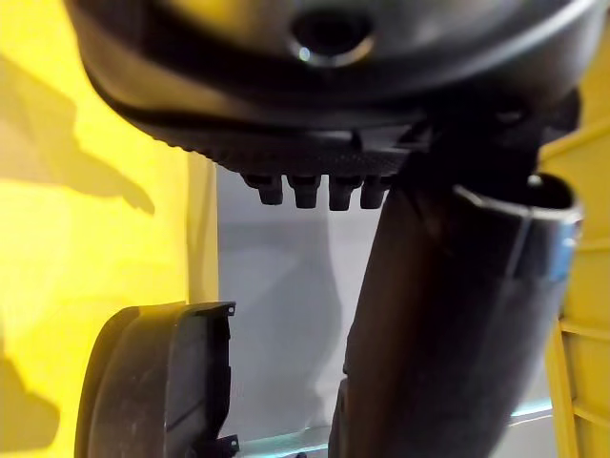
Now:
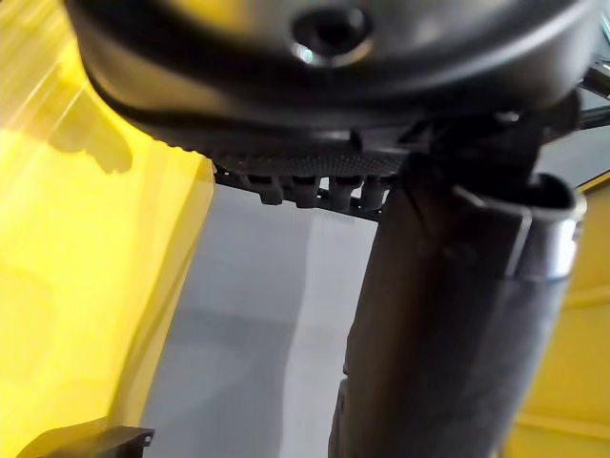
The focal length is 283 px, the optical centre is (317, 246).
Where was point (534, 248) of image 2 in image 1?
on the gripper
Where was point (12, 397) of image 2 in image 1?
[65, 253]
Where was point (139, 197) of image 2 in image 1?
hidden
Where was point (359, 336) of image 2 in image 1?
on the gripper
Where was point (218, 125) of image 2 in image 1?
on the gripper
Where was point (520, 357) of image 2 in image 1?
on the gripper
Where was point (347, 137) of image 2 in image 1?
on the gripper
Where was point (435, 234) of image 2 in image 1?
on the gripper
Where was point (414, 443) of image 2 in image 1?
on the gripper
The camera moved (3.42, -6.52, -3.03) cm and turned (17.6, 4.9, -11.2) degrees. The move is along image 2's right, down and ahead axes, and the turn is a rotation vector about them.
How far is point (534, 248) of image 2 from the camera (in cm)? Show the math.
Same point in image 1: it moves with the camera, so can't triangulate
Depth by eye ≈ 4.2 cm
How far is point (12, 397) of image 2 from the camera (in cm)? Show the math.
Same point in image 1: (65, 253)
Lens distortion: too large to triangulate
Depth by eye ≈ 15.3 cm
